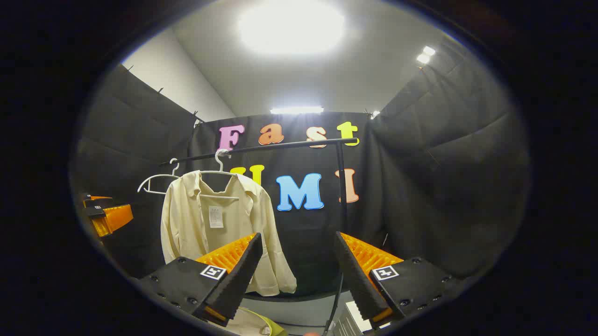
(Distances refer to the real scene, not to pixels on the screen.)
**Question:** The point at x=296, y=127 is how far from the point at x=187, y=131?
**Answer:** 1.154 m

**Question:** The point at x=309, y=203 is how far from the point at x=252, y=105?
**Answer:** 2.849 m

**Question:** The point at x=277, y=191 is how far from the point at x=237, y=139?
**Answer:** 0.668 m

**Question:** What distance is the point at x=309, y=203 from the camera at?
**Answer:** 1.042 m

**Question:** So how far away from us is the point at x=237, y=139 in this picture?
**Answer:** 1.254 m

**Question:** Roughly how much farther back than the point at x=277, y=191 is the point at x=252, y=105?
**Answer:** 1.782 m

